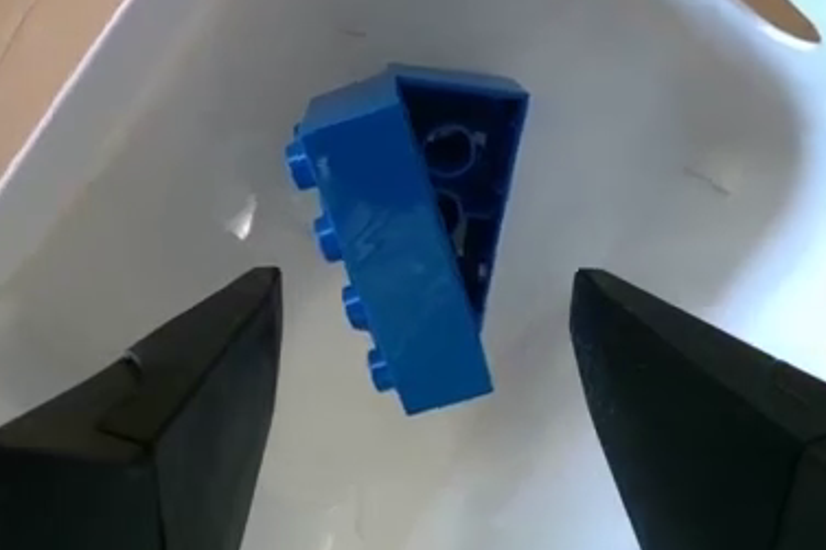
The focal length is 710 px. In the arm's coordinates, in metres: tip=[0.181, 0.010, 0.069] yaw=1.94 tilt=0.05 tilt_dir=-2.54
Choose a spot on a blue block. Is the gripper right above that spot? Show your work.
Blue block: pixel (413, 237)
Spot straight below the gripper: (428, 237)
Offset right in the image: about -0.003 m
Offset up in the image: about 0.000 m
Image right, in the arm's axes = (cos(yaw), sin(yaw)) = (cos(1.94), sin(1.94)) = (-0.361, 0.933)
Image up, in the arm's axes = (-sin(yaw), cos(yaw)) = (-0.933, -0.361)
Move = offset right * image right + offset up * image up = -0.003 * (-0.361, 0.933) + 0.000 * (-0.933, -0.361) = (0.001, -0.003) m
New position = tip + move = (0.181, 0.010) + (0.001, -0.003) = (0.182, 0.007) m
Distance to move = sqrt(0.001^2 + (-0.003)^2) = 0.003 m
Lined up (within 0.02 m)? 0.003 < 0.02, so yes
